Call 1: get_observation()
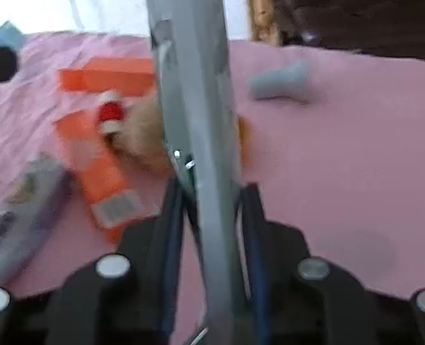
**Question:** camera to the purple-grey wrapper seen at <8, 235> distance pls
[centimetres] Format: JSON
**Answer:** {"estimate_cm": 20.3}

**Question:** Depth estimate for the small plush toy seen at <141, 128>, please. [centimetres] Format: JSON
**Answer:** {"estimate_cm": 23.2}

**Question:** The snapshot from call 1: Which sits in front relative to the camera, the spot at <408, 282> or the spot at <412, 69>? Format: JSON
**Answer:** {"estimate": "spot at <408, 282>"}

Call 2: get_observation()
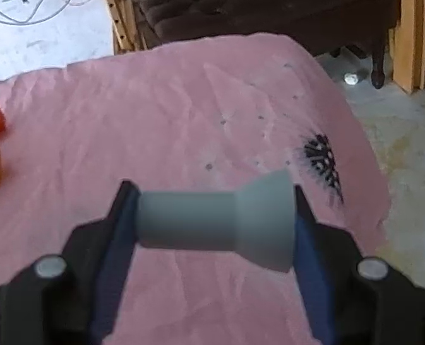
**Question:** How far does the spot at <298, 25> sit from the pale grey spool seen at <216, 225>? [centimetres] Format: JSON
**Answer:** {"estimate_cm": 108.7}

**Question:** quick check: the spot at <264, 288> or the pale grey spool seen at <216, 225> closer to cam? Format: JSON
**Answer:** {"estimate": "pale grey spool seen at <216, 225>"}

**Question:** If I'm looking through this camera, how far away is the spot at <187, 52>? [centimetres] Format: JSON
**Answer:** {"estimate_cm": 32.8}

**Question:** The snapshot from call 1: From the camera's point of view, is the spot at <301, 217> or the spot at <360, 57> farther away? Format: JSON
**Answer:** {"estimate": "spot at <360, 57>"}

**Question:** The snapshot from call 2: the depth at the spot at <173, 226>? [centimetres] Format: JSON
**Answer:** {"estimate_cm": 11.7}

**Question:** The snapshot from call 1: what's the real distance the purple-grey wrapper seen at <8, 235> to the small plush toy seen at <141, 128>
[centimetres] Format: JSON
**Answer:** {"estimate_cm": 10.4}

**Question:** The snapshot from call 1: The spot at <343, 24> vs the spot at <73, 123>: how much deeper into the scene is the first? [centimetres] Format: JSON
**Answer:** {"estimate_cm": 68.0}

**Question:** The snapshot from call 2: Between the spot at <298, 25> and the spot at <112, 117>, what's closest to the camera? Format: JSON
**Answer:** {"estimate": "spot at <112, 117>"}

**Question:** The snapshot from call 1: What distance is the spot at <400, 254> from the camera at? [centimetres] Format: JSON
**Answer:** {"estimate_cm": 19.0}

